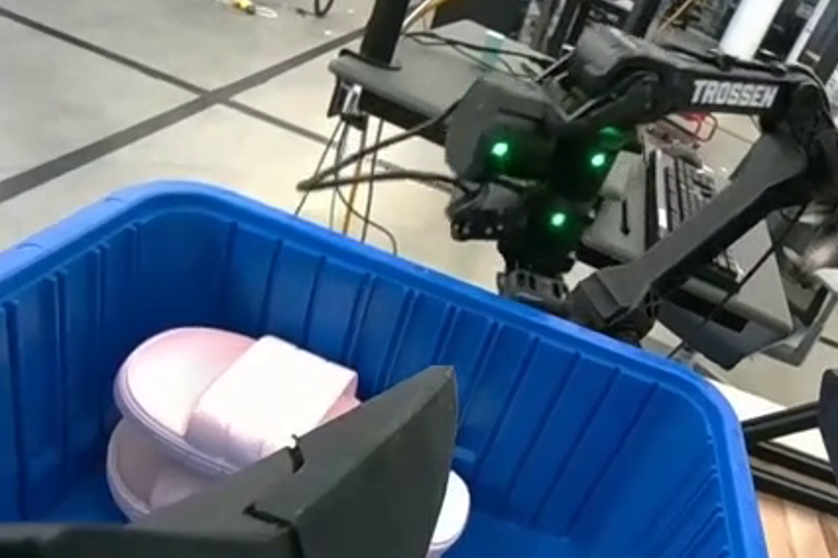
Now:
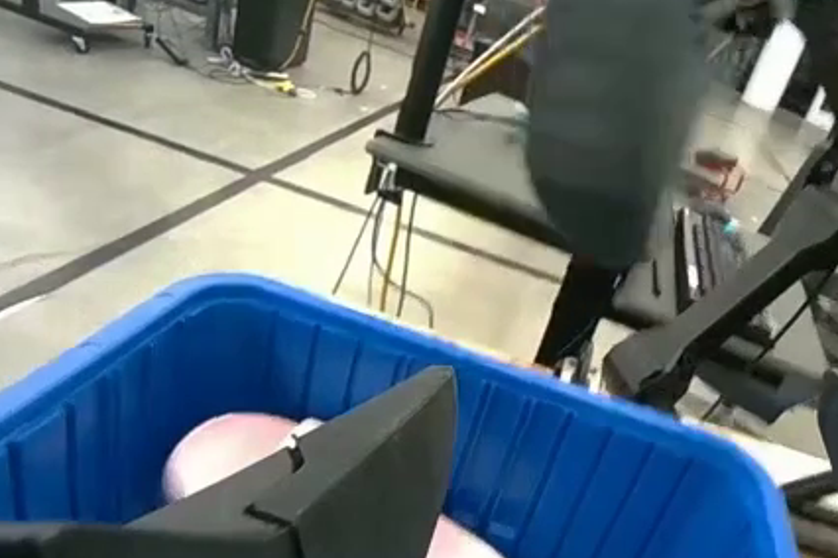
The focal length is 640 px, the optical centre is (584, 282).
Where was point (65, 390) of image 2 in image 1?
[6, 289]
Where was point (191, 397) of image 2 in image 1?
[143, 309]
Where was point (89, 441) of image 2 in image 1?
[32, 346]
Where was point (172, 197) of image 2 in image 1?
[118, 115]
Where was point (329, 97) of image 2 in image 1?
[291, 17]
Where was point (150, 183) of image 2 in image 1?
[94, 99]
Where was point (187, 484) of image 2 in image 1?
[143, 402]
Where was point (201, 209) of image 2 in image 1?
[151, 129]
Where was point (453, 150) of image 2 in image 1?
[421, 74]
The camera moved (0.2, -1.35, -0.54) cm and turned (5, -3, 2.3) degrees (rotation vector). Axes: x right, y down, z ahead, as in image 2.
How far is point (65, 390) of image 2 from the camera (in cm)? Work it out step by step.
In image 1: (6, 289)
Lens distortion: too large to triangulate
Depth by eye ≈ 33.2 cm
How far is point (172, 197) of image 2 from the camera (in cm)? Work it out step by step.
In image 1: (118, 115)
Lens distortion: small
Corrected for the turn = (118, 115) rotated by (-5, 3, -2.3) degrees = (170, 195)
Parallax in x = 170 − 172 = -2 px, too small to triangulate
Depth by eye ≈ 246.4 cm
